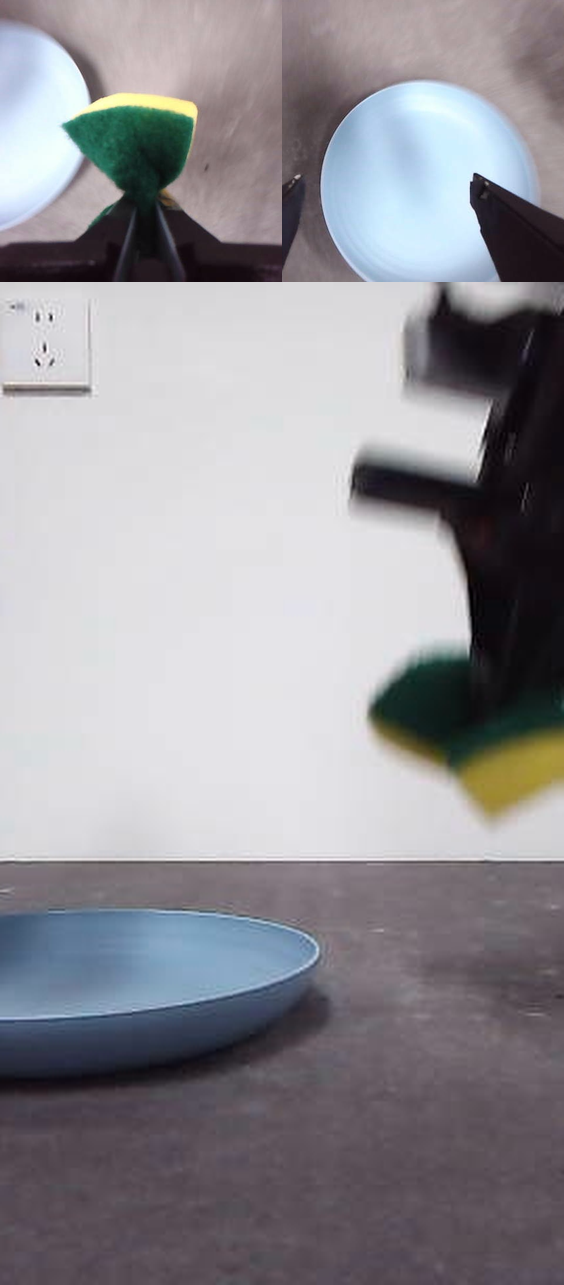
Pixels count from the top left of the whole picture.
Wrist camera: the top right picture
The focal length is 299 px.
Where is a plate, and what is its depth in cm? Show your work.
Location: (426, 183)
Endpoints: (320, 181), (536, 181)
Size in the image = 536 − 320 = 216 px
True size ≈ 21.3 cm
Depth = focal length × true size / size in the image = 299 × 21.3 / 216 = 29.5 cm
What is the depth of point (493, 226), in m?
0.112
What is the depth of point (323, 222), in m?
0.268
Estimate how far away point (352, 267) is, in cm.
24.3
